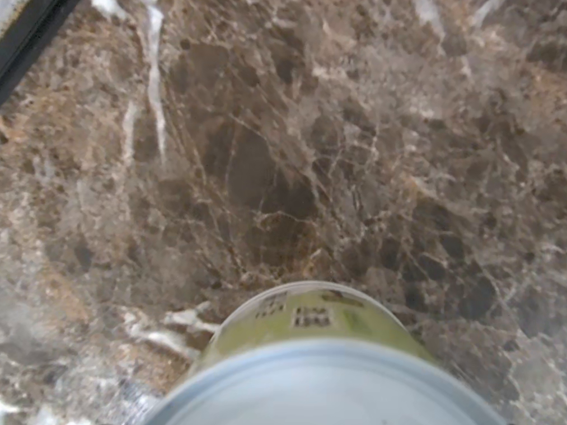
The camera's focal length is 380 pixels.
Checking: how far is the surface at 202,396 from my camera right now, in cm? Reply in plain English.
The surface at 202,396 has a depth from the camera of 5.6 cm.
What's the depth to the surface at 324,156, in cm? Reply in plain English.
The range from the camera to the surface at 324,156 is 11.9 cm.
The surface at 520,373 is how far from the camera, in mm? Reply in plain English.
The z-distance from the camera to the surface at 520,373 is 112 mm.
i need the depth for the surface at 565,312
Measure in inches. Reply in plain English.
The surface at 565,312 appears at a camera distance of 4.4 in.
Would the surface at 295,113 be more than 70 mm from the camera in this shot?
yep
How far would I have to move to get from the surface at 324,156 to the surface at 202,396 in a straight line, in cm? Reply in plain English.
The distance separating the surface at 324,156 and the surface at 202,396 is roughly 8.0 cm.
